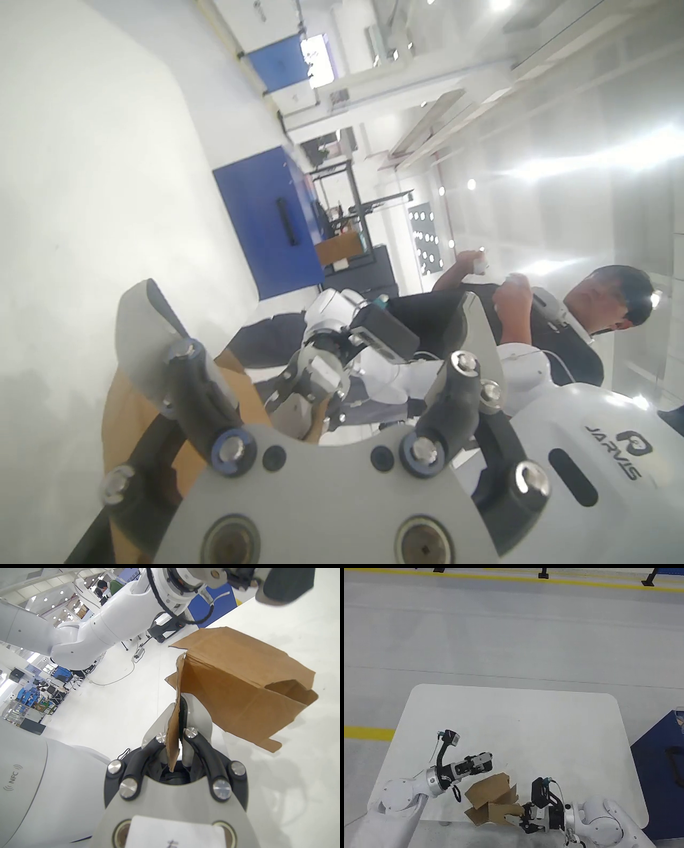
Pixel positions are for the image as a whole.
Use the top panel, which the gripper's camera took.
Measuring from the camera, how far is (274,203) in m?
0.715

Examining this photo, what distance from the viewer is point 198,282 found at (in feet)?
1.506

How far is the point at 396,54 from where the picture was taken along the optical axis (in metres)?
5.380

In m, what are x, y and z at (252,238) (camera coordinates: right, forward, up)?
(-0.222, 0.707, 0.119)

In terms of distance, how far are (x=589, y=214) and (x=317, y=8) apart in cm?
669.1

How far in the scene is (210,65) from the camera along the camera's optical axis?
2.721 meters

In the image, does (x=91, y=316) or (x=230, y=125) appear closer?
(x=91, y=316)

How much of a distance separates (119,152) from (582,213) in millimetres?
5902

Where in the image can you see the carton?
[129, 406]

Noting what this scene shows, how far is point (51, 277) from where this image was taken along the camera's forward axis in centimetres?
22.6

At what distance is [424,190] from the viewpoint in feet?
24.793

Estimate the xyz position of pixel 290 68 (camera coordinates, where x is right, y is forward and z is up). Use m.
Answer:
(-0.725, 4.321, 3.745)

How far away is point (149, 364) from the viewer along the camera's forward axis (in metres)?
0.078

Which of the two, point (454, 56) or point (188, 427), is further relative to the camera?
point (454, 56)

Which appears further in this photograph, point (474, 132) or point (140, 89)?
point (474, 132)

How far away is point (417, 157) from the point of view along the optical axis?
7154 mm

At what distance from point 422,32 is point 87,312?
24.853 ft

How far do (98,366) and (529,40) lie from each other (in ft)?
23.866
